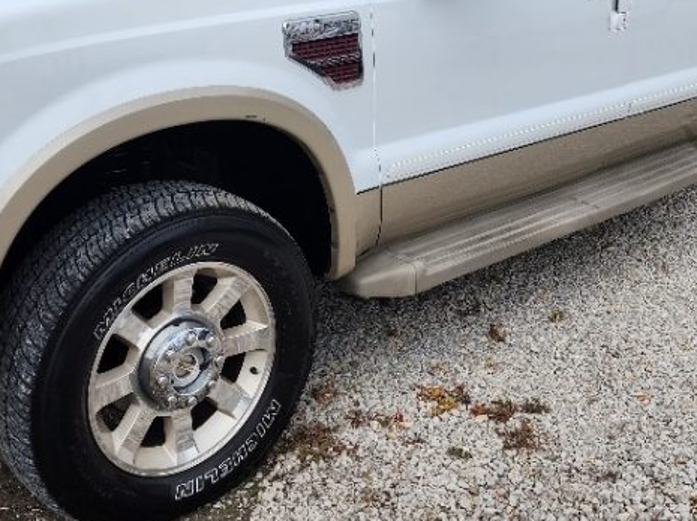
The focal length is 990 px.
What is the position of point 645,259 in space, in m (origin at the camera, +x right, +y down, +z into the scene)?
(1.30, -0.01, 4.42)

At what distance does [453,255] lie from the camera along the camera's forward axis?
3152 mm

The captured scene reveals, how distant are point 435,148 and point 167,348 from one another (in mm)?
1050

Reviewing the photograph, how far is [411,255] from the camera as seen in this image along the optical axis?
10.2 feet

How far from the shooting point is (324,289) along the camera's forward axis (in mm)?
4129

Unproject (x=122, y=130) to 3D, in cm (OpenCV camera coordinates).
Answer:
(-52, -30, 224)

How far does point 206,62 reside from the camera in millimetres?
2345

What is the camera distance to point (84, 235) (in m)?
2.28

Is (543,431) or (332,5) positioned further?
(543,431)

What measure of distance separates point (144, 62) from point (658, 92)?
2304 mm

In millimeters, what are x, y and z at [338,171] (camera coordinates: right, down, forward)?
(-30, -247, 2714)

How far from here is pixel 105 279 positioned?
225 cm

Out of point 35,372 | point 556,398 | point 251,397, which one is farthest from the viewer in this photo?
point 556,398

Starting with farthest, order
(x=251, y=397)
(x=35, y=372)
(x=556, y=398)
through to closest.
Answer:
(x=556, y=398) → (x=251, y=397) → (x=35, y=372)

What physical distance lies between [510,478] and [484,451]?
148 millimetres

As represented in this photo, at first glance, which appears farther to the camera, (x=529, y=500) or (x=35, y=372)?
(x=529, y=500)

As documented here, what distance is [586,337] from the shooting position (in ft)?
12.2

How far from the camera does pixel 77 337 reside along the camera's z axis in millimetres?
2242

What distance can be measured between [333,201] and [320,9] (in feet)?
1.76

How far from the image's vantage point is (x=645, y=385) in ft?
11.1

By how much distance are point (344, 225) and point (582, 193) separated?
51.8 inches

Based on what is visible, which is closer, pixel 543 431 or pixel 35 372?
pixel 35 372

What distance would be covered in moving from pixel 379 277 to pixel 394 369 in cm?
60
